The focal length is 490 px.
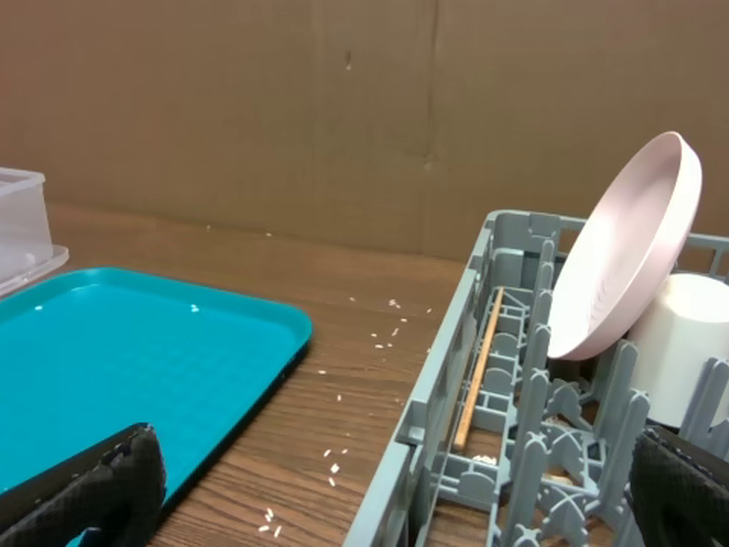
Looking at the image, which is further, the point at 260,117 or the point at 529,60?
the point at 260,117

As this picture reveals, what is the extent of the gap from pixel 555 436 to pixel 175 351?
0.32 meters

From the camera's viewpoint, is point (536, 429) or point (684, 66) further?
point (684, 66)

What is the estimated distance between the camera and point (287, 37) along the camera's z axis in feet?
1.94

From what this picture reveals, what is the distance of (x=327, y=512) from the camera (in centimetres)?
29.7

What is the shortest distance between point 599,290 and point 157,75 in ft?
2.02

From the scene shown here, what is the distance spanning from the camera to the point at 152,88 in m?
0.69

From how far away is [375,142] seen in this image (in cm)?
60.6

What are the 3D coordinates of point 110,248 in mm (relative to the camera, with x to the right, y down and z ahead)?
(-331, -33, 662)

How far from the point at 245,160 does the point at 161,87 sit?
0.489 ft

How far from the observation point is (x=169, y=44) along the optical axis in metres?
0.65

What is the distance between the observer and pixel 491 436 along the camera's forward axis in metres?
0.34

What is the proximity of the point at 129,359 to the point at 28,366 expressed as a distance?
0.08 metres

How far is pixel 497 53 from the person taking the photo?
0.52 metres

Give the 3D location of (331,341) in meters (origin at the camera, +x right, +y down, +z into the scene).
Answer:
(-0.030, 0.063, 0.465)

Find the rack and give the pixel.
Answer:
(521, 306)

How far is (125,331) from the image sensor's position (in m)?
0.47

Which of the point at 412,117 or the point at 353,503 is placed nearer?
the point at 353,503
